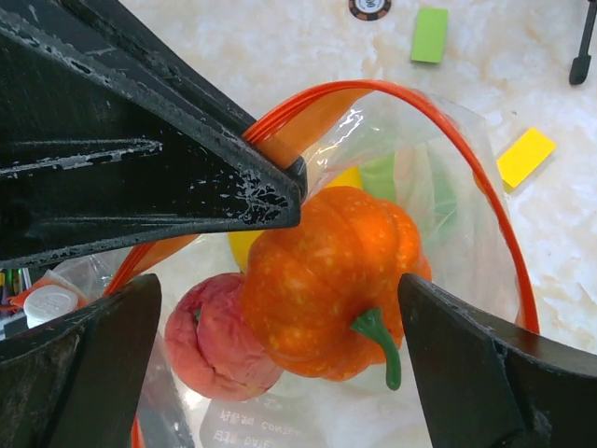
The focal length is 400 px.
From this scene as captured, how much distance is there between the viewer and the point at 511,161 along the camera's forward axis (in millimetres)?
314

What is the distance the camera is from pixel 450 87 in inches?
13.75

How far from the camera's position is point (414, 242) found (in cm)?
16.1

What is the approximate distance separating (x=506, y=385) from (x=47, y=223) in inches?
4.35

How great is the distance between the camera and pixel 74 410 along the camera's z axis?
0.281 feet

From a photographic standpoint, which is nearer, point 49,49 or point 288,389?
point 49,49

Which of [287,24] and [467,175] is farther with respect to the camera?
[287,24]

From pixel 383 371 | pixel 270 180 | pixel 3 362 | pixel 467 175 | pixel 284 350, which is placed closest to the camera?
pixel 3 362

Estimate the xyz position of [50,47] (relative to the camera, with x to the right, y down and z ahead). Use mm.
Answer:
(-45, -32, 72)

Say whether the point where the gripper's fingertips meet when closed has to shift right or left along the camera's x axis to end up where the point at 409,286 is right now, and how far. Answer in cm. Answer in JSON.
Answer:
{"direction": "right", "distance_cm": 4.4}

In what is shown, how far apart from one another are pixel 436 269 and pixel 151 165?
26.1cm

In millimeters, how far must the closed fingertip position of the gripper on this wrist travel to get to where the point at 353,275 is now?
27

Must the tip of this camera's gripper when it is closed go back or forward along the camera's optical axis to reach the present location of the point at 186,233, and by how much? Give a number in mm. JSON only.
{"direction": "back", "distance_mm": 48}

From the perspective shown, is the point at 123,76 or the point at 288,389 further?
the point at 288,389

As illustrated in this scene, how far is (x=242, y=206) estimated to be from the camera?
0.097 metres

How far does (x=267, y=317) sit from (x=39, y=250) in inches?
3.06

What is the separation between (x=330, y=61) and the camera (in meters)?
0.368

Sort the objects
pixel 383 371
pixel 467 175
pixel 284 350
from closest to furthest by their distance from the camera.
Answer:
pixel 284 350, pixel 383 371, pixel 467 175

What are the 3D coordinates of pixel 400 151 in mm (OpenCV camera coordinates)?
(83, -59, 331)

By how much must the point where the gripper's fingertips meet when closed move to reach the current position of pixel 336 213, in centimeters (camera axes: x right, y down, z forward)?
(2.1, -2.5, 0.0)

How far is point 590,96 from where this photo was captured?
335 mm

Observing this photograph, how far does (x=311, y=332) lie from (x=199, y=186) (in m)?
0.073

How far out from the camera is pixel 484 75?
34.9 cm

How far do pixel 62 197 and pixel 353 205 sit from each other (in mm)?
95

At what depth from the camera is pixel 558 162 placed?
0.322 metres

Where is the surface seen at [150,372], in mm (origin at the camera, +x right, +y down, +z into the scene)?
(-114, 114, 305)

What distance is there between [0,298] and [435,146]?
1.263ft
